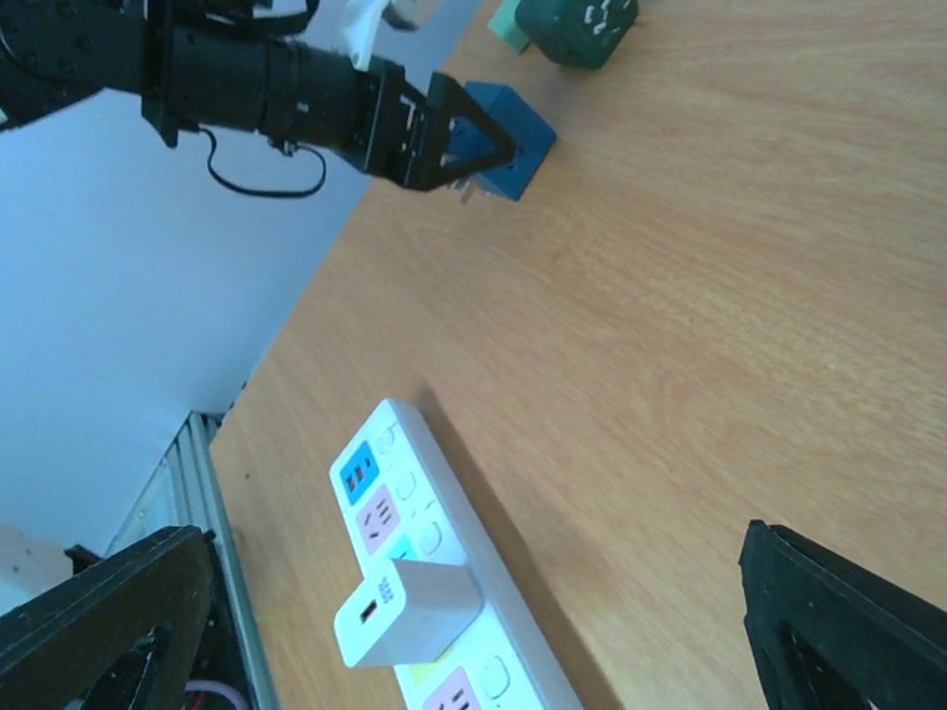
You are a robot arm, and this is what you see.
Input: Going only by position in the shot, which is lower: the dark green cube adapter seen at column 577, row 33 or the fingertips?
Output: The fingertips.
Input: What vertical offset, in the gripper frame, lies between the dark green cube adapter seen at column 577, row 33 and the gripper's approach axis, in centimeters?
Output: up: 9.6
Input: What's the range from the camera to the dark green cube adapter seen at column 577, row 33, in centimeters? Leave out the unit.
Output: 39.8
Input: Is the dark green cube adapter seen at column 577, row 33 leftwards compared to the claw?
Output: No.
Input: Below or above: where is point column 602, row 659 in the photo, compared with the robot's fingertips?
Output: Below.
